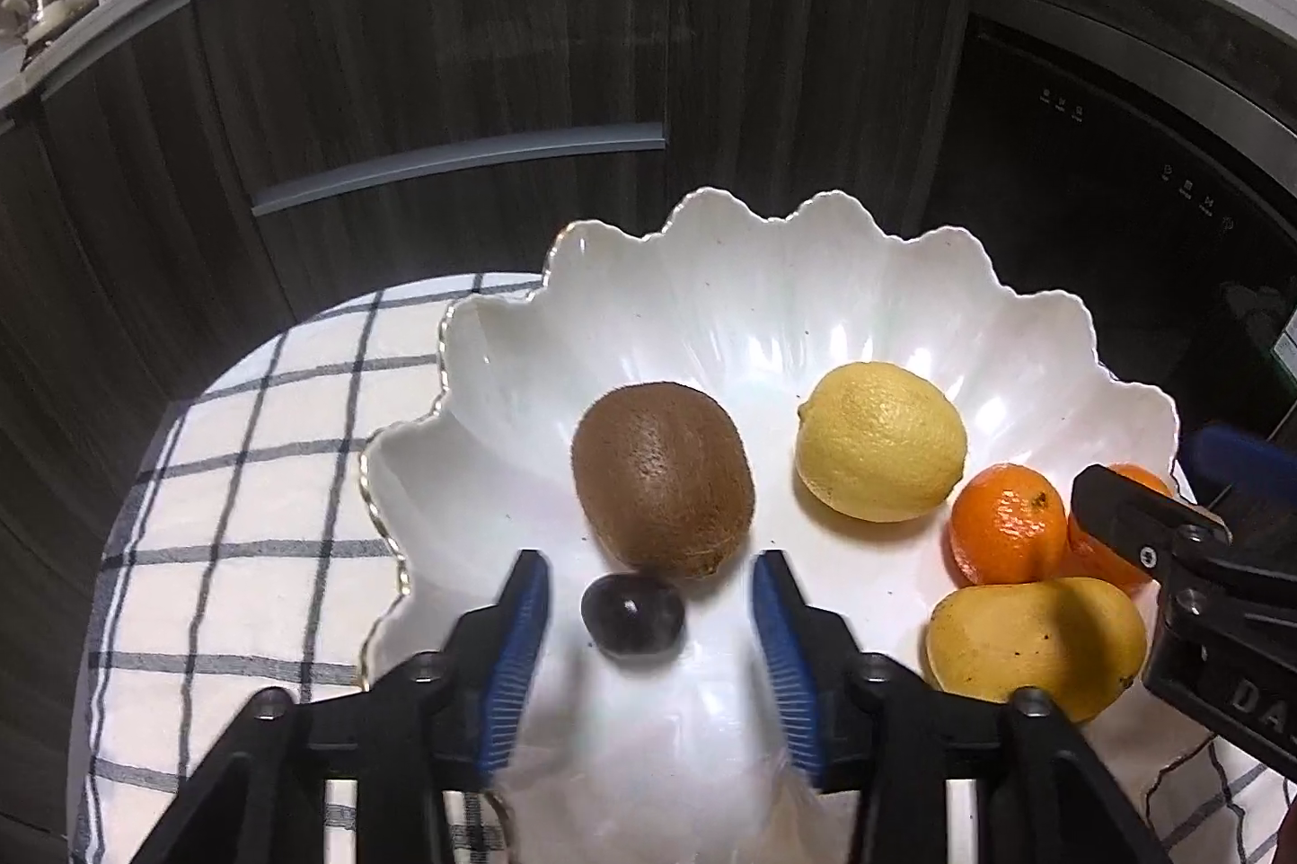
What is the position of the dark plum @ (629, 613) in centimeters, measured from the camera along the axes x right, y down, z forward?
(-0.6, 5.1, 14.3)

